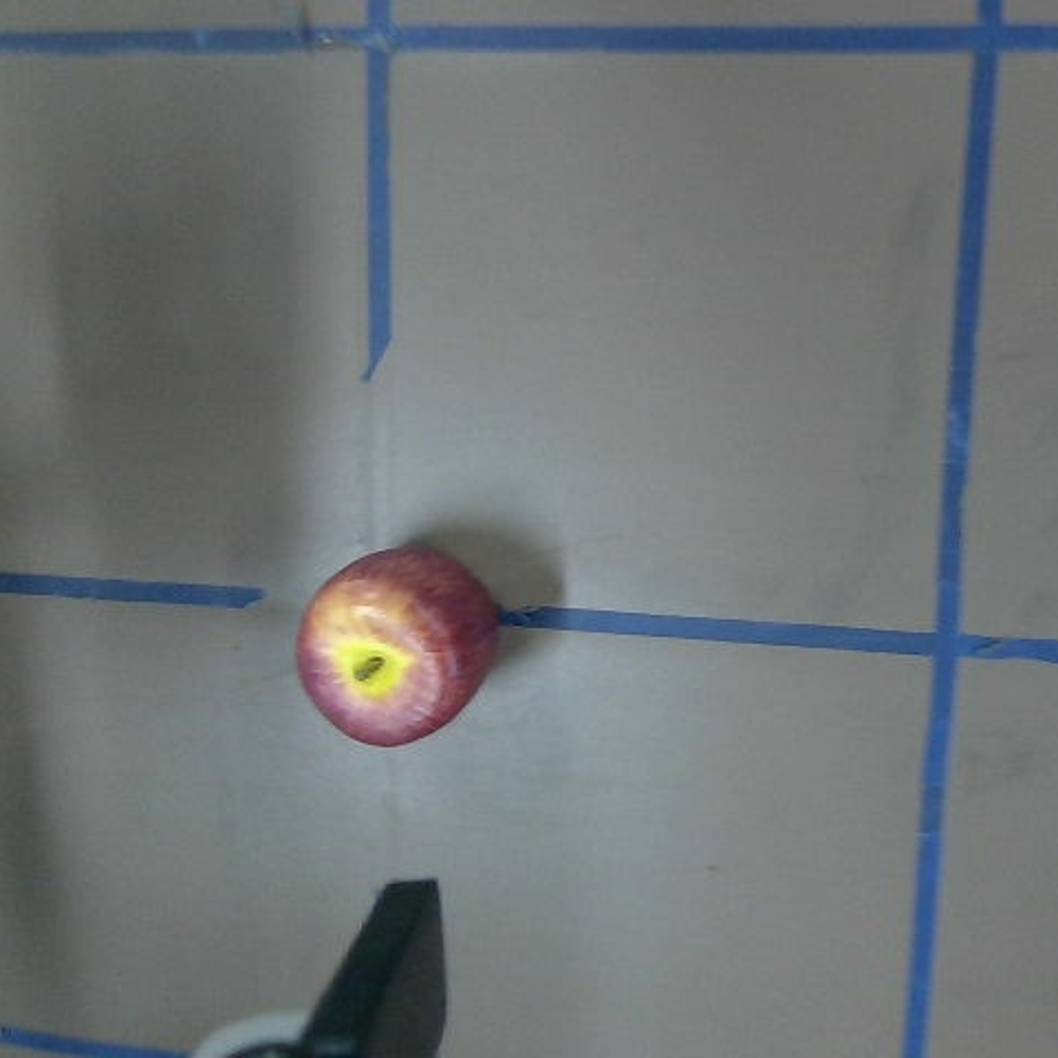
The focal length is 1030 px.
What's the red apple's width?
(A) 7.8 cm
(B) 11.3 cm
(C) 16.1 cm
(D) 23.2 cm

(A)

